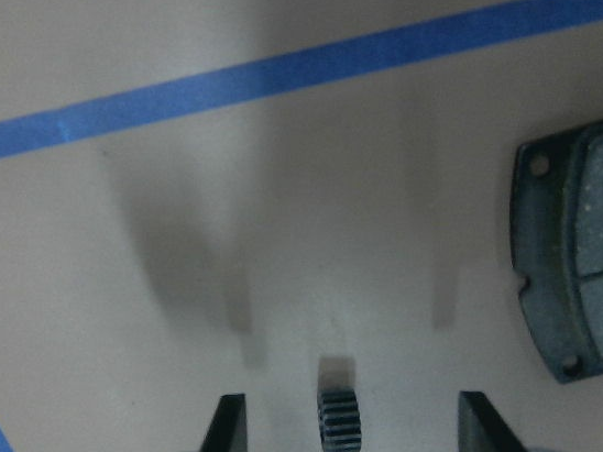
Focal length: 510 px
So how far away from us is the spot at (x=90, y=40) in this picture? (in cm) Roughly 14.0 cm.
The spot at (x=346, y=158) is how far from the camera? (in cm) Roughly 15.2 cm.
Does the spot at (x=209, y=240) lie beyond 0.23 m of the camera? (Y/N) N.
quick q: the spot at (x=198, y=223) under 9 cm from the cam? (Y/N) N.
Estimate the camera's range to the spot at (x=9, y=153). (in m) Roughly 0.152 m.
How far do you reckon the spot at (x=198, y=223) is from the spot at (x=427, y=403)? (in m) Roughly 0.105 m.
